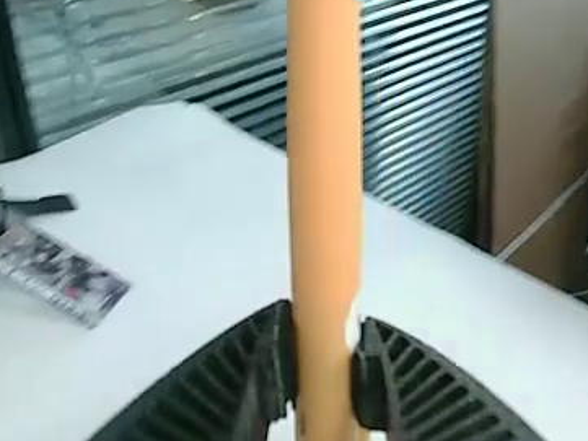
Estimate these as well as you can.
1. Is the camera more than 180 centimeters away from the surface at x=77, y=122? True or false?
false
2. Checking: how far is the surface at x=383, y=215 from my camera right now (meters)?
0.637 meters
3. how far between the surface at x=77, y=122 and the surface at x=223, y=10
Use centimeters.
21.0 centimeters
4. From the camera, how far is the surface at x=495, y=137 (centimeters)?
110.6 centimeters
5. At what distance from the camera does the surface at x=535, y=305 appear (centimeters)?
53.8 centimeters
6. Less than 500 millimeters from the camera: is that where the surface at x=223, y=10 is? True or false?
false
